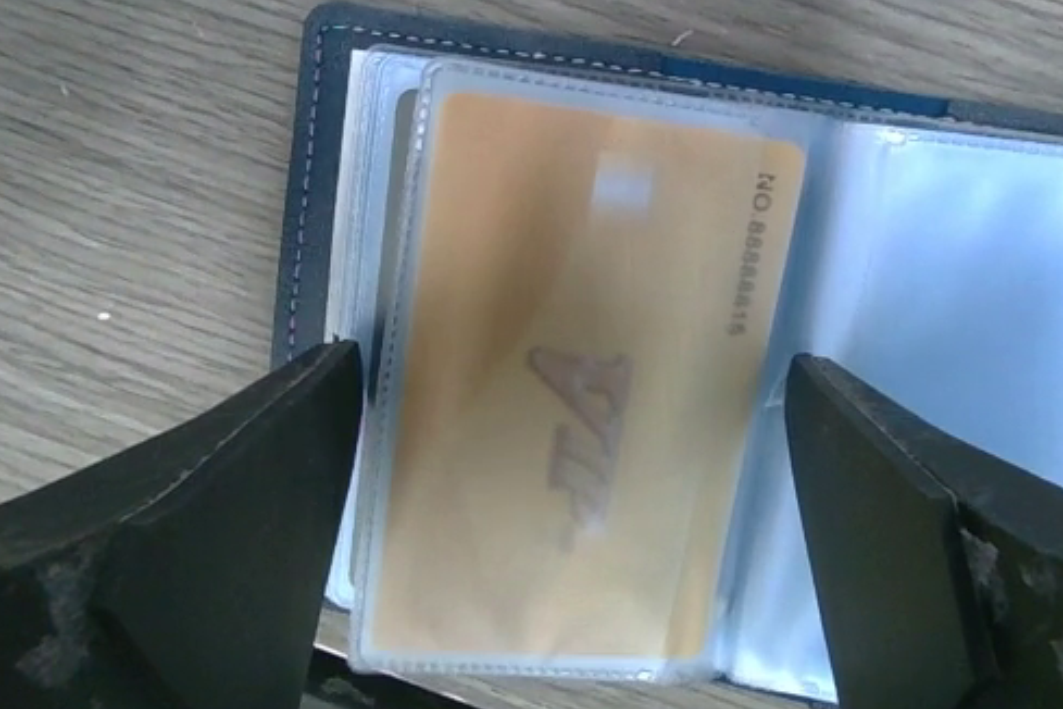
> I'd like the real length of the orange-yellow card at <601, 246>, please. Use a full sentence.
The longest measurement of the orange-yellow card at <601, 246> is around 3.5 inches.
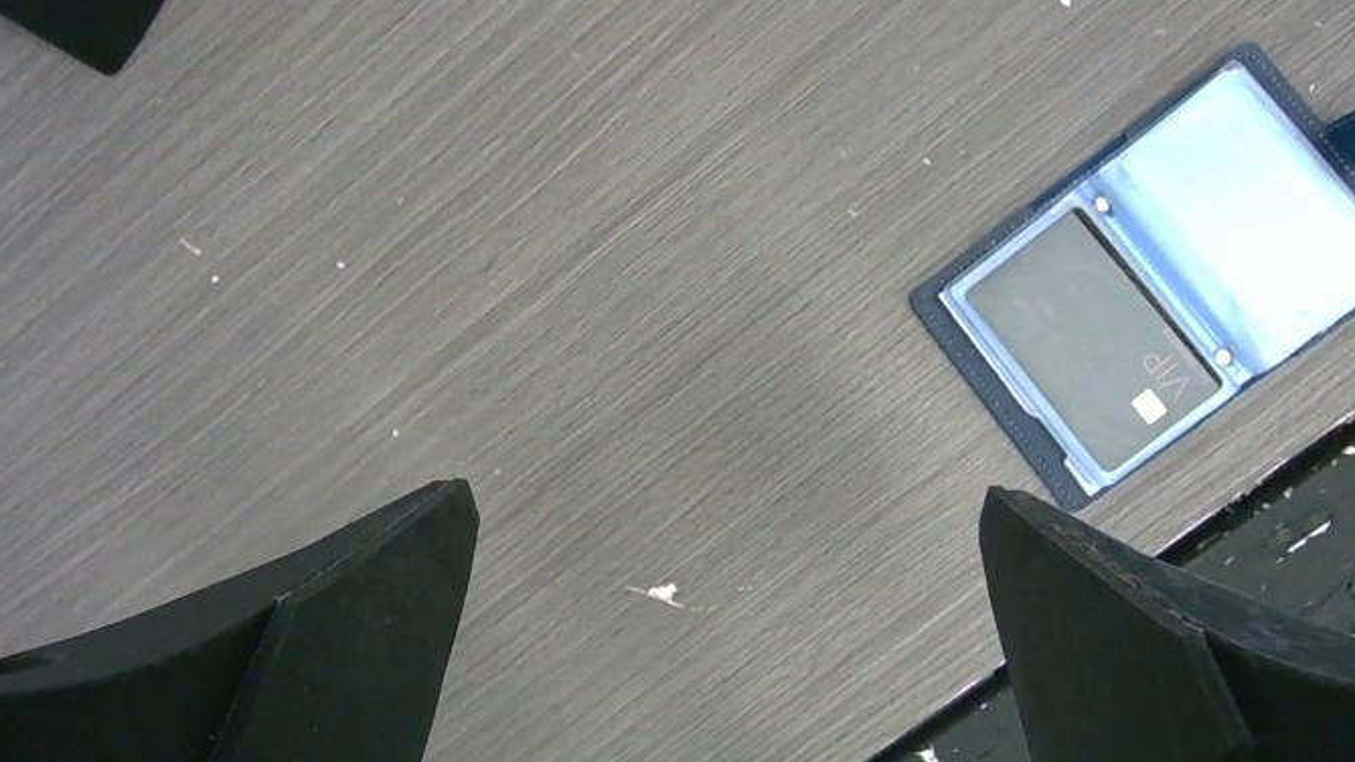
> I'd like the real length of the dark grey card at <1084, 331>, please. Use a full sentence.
The longest measurement of the dark grey card at <1084, 331> is around 3.3 inches.
